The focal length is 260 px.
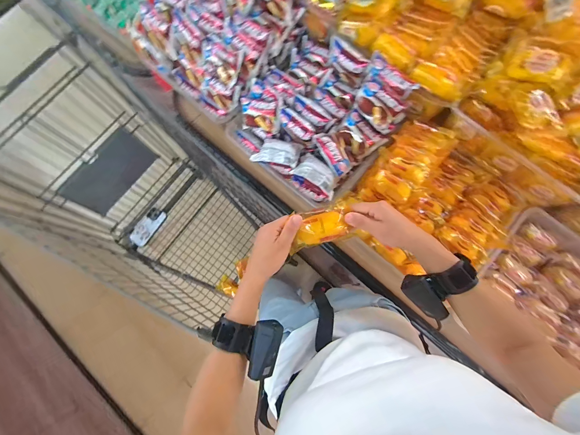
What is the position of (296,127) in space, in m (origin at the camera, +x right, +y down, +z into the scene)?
(0.014, -0.189, 0.540)

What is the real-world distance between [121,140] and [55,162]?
176mm

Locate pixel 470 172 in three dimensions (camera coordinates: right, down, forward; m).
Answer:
(0.394, -0.098, 0.563)

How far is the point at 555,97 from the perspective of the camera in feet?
1.480

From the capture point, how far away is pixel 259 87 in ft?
1.802

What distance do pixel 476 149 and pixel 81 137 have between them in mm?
989

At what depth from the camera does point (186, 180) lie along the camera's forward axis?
1.027 meters

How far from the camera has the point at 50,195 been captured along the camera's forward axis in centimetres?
72.9

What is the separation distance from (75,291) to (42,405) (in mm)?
431

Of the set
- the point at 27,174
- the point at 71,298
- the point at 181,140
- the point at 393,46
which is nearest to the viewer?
the point at 393,46

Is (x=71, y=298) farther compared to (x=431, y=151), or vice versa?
(x=71, y=298)

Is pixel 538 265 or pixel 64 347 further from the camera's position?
pixel 64 347

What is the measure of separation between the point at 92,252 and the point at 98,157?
28.3cm

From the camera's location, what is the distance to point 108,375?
1.164 meters

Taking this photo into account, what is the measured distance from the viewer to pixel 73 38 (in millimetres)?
615

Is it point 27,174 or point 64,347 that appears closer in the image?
point 27,174

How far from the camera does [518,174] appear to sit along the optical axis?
0.506 meters

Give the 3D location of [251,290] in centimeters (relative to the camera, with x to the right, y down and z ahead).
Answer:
(-5.4, 10.1, 35.9)

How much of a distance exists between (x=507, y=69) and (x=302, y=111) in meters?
0.374

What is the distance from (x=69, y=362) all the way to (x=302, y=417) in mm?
1456

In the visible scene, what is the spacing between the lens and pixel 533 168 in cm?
46.3

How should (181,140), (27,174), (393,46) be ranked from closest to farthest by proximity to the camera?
(393,46), (27,174), (181,140)

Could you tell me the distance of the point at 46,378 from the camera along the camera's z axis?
3.497 ft
